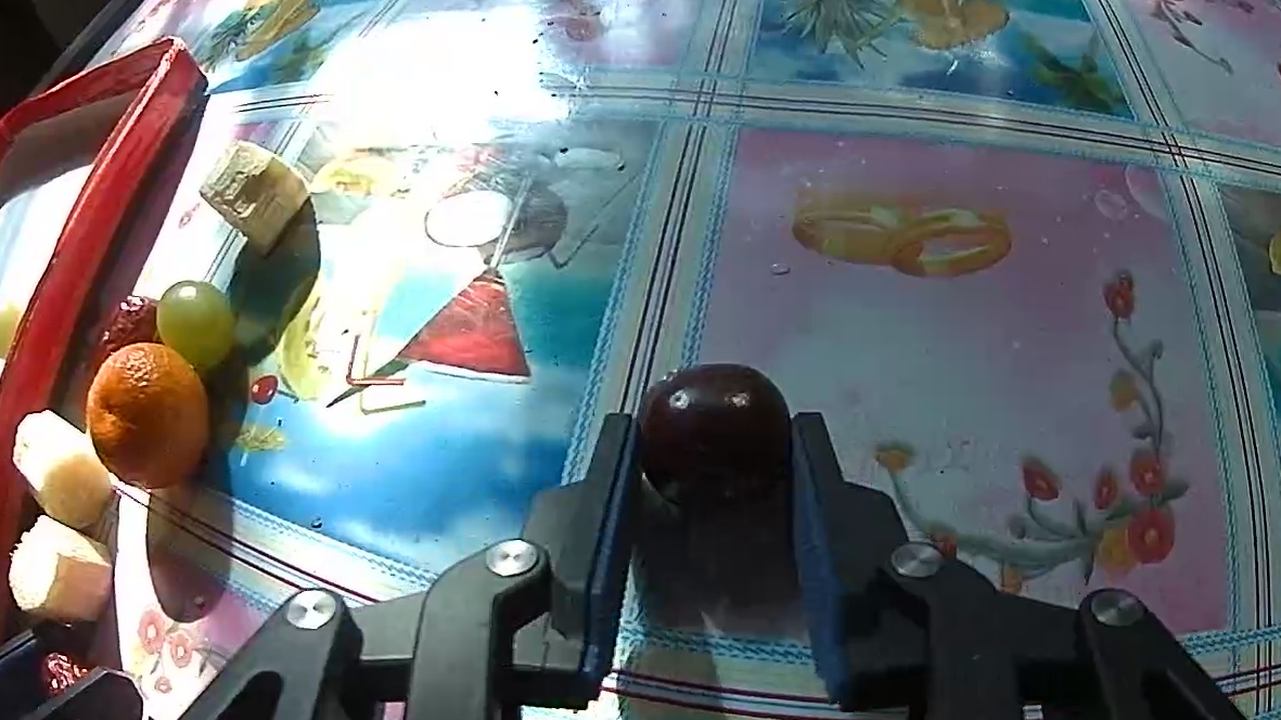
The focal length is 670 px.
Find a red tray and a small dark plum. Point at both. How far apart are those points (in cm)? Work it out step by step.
Red tray: at (164, 84), depth ≈ 19.1 cm
Small dark plum: at (713, 426), depth ≈ 11.0 cm
Offset in the image plane ≈ 23.8 cm
Depth offset = 19.1 - 11.0 = 8.1 cm
Straight-line distance = sqrt(offset in the image plane^2 + depth offset^2) = sqrt(23.8^2 + 8.1^2) = 25.1 cm
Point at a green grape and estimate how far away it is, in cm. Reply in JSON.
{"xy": [194, 319], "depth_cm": 13.5}
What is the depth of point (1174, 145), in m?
0.167
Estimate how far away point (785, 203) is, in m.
0.163
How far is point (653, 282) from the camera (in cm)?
15.3
